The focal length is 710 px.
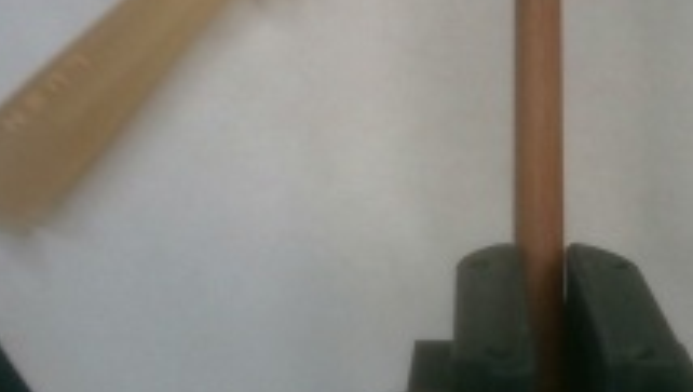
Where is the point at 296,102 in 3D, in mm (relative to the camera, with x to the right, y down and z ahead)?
(-10, -20, 155)

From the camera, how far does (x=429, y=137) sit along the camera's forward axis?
14.9 cm

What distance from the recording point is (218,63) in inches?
6.27

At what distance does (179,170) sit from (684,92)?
0.353ft

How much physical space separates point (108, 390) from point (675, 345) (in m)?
0.122

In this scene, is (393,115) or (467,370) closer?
(467,370)

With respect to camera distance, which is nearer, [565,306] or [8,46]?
[565,306]

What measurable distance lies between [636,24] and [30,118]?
120mm

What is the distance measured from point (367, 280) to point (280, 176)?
0.029 metres

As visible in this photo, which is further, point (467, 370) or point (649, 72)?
point (649, 72)

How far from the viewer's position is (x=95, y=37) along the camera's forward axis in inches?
5.84

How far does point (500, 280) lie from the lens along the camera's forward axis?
0.085m

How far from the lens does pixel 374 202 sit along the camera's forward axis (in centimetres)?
14.9

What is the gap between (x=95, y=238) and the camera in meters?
0.159

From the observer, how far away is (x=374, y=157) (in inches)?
5.93

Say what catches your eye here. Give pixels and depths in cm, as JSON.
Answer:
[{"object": "brown chopstick", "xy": [539, 59], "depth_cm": 8.8}]

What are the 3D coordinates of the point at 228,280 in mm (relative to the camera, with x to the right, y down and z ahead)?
(-24, 18, 153)

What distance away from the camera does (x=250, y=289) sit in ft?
0.497
